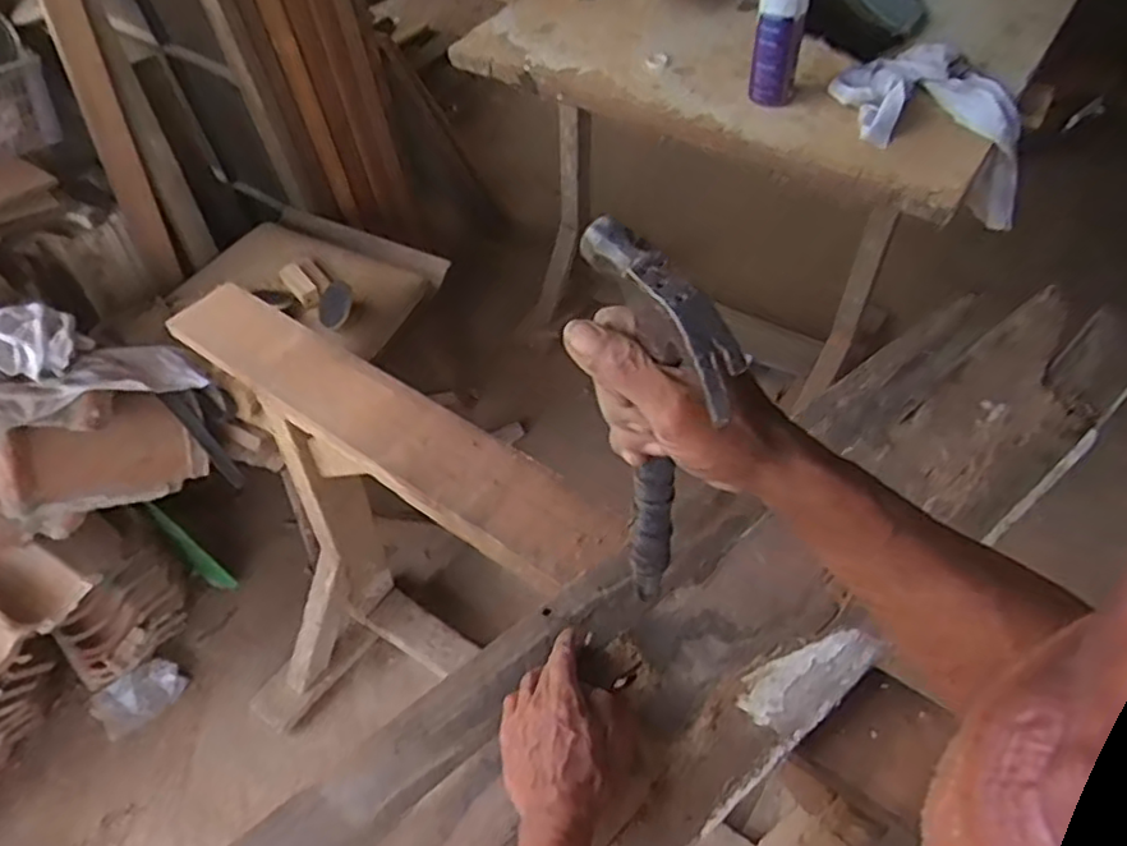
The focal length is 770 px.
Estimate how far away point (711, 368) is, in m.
0.454
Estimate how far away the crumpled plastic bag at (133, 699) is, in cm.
147.7
